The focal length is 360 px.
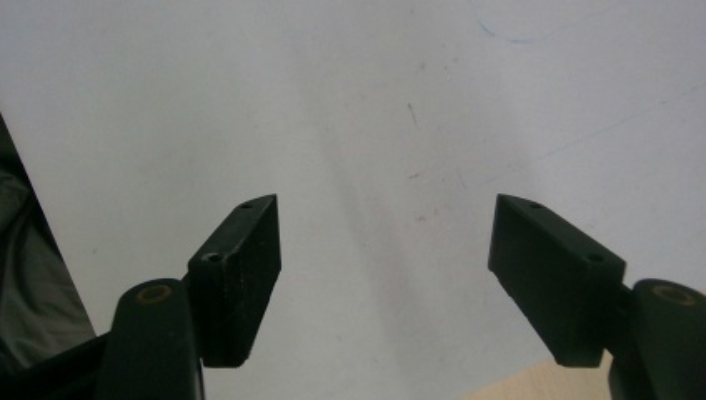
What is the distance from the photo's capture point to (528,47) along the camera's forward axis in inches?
9.22

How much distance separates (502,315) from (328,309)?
112 mm

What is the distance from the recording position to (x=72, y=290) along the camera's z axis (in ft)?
1.032

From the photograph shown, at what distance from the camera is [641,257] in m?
0.237

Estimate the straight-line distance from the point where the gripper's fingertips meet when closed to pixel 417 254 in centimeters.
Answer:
12.7

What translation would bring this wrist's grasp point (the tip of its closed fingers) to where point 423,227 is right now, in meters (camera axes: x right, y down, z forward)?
(0.037, 0.011, 0.119)

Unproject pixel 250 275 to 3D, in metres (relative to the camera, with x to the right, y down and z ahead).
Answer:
(-0.022, 0.017, 0.080)

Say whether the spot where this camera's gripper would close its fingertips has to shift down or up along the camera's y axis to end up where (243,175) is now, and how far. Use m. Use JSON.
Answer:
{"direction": "up", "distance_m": 0.021}

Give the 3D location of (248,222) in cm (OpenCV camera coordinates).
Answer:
(-2.4, 0.5, 8.5)

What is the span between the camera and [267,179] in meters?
0.228

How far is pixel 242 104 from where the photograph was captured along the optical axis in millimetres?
227

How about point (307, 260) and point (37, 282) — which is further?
point (37, 282)

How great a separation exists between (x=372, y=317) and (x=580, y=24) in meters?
0.234

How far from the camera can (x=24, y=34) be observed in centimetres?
22.2

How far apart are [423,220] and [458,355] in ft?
0.296

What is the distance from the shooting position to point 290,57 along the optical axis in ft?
0.749

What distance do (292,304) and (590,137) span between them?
0.727 feet

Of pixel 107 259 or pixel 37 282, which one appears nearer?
pixel 107 259

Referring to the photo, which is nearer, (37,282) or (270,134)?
(270,134)

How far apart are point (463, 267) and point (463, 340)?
0.047 m

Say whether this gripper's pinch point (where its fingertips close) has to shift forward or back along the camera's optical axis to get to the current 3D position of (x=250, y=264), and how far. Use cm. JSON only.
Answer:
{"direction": "back", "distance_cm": 3.3}

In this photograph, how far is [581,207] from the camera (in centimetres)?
23.6

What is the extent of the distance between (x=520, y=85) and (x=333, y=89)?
12.1 cm

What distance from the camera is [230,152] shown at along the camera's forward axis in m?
0.227

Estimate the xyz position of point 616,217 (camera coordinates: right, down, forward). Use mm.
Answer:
(174, 12, 237)
